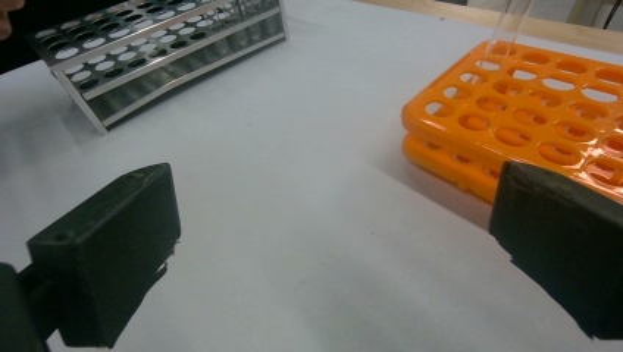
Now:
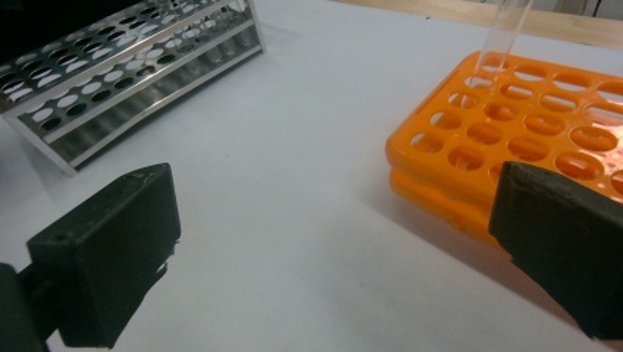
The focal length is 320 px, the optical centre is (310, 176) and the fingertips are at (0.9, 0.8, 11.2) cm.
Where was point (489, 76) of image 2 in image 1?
[497, 60]
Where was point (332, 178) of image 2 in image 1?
[348, 145]
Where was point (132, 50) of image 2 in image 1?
[167, 23]
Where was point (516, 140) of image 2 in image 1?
[520, 109]
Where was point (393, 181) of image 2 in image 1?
[405, 145]
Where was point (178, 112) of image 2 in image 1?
[205, 85]
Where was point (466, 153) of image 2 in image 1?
[475, 118]
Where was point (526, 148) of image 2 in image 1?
[529, 117]
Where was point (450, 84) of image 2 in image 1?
[462, 64]
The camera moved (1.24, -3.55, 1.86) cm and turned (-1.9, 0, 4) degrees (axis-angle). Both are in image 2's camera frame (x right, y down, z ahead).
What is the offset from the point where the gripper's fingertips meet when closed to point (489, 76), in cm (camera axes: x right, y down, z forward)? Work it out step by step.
In image 1: (497, 60)
Lens distortion: small
With the camera's turn undone = (497, 60) rotated by (1.9, 0, -4) degrees = (490, 35)
Disparity in y = 35 - 76 = -41 px
Pixels from centre = 35 - 176 = -141 px
Depth = (focal length × move down - pixels from centre × move ahead) / disparity = (320 × (-3.55) - (-141) × 1.86) / (-41) = (-1136 - (-262.26)) / (-41) = -873.74 / (-41) = 21.3 cm
Right of the camera ≈ 12.0 cm
Down from the camera ≈ -6.8 cm
From the fingertips = (right, down, depth) - fingertips = (12.0, -6.8, 21.3) - (0.9, 0.8, 11.2) = (11.1, -7.6, 10.1) cm
Between the fingers? no
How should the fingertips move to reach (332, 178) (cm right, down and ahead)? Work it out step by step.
In image 1: (348, 145)
Lens distortion: small
With the camera's turn undone = (348, 145) rotated by (1.9, 0, -4) degrees = (346, 132)
Disparity in y = 132 - 178 = -46 px
Pixels from centre = 132 - 176 = -44 px
Depth = (focal length × move down - pixels from centre × move ahead) / disparity = (320 × (-3.55) - (-44) × 1.86) / (-46) = (-1136 - (-81.84)) / (-46) = -1054.16 / (-46) = 22.9 cm
Right of the camera = (x - centre x) × depth / focal length = (332 - 310) × 22.9 / 320 = 1.6 cm
Down from the camera = (y - centre y) × depth / focal length = (178 - 176) × 22.9 / 320 = 0.1 cm
From the fingertips = (right, down, depth) - fingertips = (1.6, 0.1, 22.9) - (0.9, 0.8, 11.2) = (0.7, -0.7, 11.7) cm
Between the fingers? no
